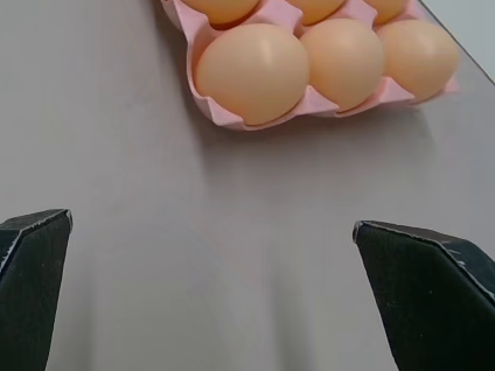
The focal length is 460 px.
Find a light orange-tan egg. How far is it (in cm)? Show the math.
Position in the image: (420, 50)
Opposite edges: (384, 26), (448, 80)
Size in the image = sqrt((448 - 384)^2 + (80 - 26)^2) = 84 px
Physical size: about 3.8 cm
Distance from the camera = focal length * physical size / size in the image = 460 * 3.8 / 84 = 20.8 cm
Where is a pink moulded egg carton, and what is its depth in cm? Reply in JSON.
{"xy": [273, 9], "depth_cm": 19.4}
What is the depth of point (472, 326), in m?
0.066
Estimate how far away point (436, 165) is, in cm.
23.2
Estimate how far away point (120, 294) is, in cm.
15.9
